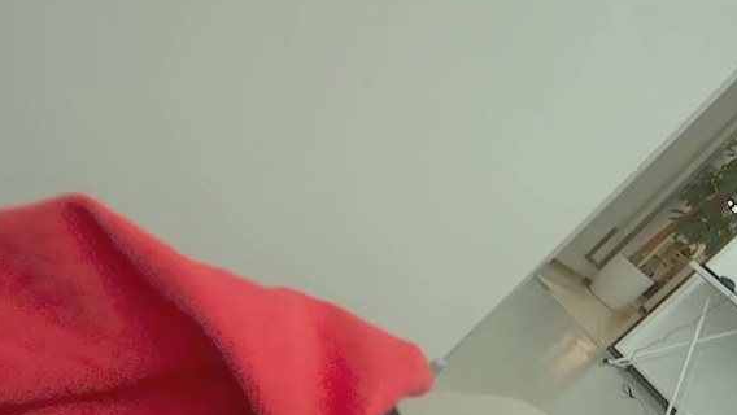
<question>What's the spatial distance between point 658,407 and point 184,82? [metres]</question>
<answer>3.545 m</answer>
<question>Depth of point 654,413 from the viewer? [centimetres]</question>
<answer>336.4 cm</answer>
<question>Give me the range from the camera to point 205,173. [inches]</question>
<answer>24.8 in</answer>
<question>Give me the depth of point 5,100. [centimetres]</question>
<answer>49.0 cm</answer>
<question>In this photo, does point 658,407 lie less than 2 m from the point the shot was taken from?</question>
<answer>no</answer>
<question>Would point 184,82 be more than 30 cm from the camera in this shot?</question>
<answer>yes</answer>
